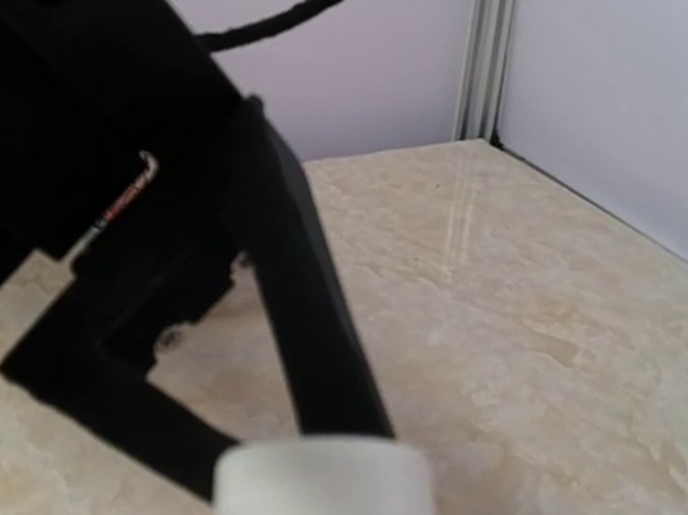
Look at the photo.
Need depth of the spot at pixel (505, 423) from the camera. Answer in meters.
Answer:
0.446 m
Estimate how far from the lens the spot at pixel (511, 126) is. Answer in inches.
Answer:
34.5 in
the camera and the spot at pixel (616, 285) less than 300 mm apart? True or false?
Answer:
false
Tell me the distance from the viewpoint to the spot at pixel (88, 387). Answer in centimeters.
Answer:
13.4 cm
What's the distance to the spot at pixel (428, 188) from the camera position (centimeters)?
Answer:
72.4 cm
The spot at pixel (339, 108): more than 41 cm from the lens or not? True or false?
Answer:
true
